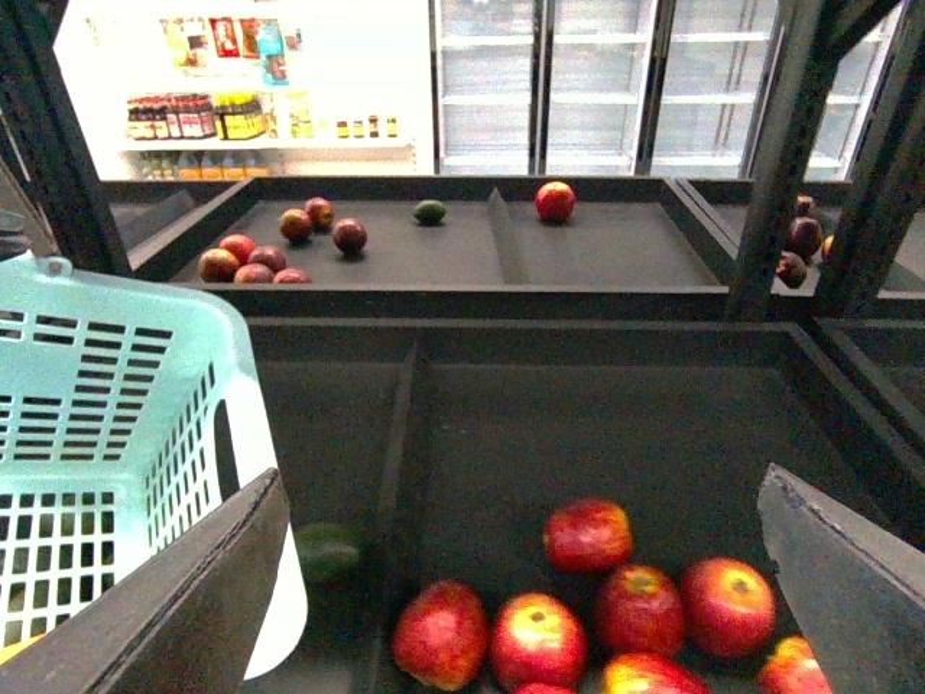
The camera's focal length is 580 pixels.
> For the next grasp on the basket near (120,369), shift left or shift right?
Left.
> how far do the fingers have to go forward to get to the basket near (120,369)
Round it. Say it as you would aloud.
Twenty-nine centimetres.
